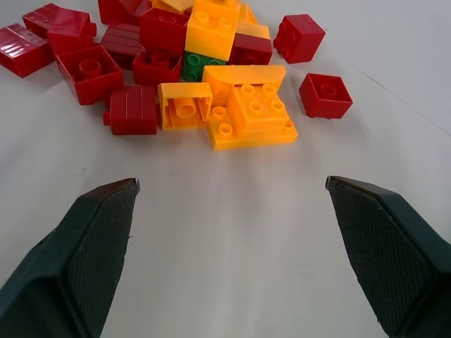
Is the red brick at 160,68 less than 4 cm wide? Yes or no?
yes
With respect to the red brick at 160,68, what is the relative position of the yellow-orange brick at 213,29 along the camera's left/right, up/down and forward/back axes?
right 3.6 cm; up 2.3 cm; back 0.7 cm
